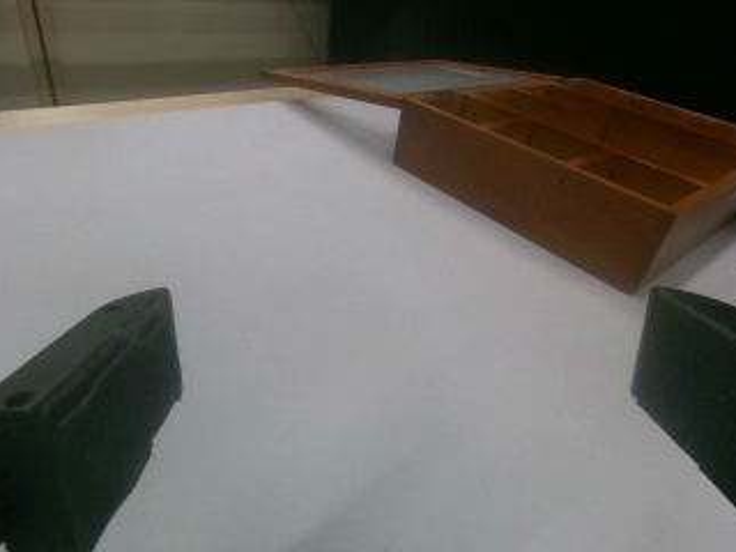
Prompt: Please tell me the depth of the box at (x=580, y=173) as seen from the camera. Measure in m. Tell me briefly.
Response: The z-distance from the camera to the box at (x=580, y=173) is 0.280 metres.

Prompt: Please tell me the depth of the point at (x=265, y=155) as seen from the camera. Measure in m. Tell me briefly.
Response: The z-distance from the camera to the point at (x=265, y=155) is 0.368 metres.

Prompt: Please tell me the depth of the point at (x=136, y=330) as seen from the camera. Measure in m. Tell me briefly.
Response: The z-distance from the camera to the point at (x=136, y=330) is 0.077 metres.

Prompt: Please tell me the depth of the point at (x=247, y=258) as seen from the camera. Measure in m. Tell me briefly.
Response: The z-distance from the camera to the point at (x=247, y=258) is 0.258 metres.

